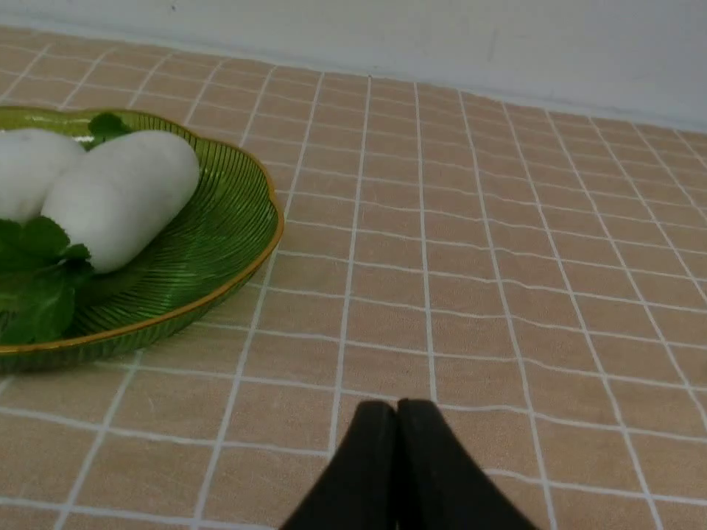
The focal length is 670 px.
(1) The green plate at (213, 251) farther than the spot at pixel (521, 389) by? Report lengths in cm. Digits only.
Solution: 6.0
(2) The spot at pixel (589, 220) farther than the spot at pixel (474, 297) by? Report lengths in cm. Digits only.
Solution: 11.3
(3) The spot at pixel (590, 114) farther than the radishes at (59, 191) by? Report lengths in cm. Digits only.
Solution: 38.2
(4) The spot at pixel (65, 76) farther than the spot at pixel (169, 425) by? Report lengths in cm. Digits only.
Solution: 33.0
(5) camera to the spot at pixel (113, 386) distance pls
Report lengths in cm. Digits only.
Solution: 30.6
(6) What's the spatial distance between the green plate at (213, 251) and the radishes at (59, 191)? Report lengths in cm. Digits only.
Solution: 8.8
